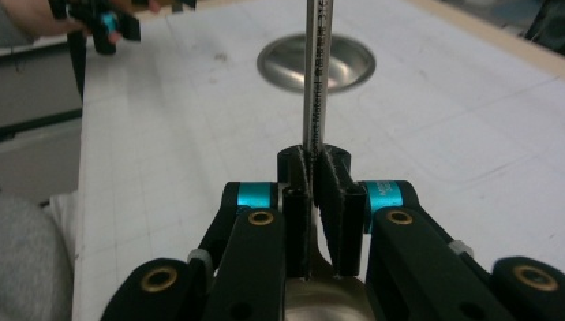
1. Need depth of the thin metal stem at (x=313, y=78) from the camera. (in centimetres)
9.3 centimetres
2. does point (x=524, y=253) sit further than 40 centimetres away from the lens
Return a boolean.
false
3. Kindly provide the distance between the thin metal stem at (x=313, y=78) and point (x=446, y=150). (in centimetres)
21.7 centimetres
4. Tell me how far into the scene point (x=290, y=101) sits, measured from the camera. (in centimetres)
32.1 centimetres
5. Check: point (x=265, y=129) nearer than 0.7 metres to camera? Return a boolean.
true
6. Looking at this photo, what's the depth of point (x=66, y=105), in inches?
54.1 inches
